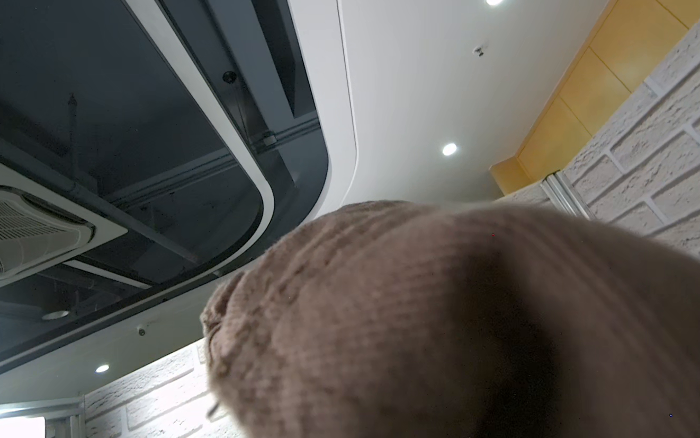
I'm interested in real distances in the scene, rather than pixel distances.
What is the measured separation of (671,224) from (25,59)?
10.844 feet

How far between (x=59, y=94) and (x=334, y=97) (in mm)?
2041

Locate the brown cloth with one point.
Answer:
[527, 366]

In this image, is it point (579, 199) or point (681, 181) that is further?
point (579, 199)

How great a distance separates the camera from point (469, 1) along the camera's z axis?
1.910m

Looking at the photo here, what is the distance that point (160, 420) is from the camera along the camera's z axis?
0.711 meters

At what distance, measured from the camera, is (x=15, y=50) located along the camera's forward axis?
7.318 ft

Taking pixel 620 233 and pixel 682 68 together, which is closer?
pixel 620 233

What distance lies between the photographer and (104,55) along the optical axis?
2.450 meters

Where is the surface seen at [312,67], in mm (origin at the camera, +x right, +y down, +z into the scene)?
(-217, -809, 1958)

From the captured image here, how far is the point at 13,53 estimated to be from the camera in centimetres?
224.2

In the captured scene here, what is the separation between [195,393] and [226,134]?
5.686 ft

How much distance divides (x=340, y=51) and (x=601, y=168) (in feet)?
5.206

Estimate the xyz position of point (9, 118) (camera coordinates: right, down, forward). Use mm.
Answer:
(-2393, -672, 2503)

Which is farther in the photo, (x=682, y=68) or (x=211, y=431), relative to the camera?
(x=211, y=431)

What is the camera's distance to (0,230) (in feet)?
7.239

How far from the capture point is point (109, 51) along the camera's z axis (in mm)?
2445

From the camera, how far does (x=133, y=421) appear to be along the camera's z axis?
0.718 metres
